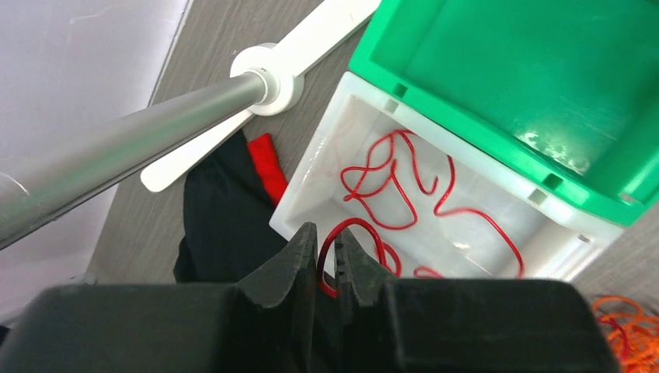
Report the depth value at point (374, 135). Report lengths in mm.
Approximately 274 millimetres.
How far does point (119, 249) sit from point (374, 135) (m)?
Approximately 0.411 metres.
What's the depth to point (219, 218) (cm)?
Approximately 33.0 centimetres.
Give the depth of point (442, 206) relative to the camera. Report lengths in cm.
Approximately 26.2 centimetres.
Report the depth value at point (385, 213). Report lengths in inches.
Approximately 11.2 inches.
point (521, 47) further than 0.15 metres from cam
Yes.
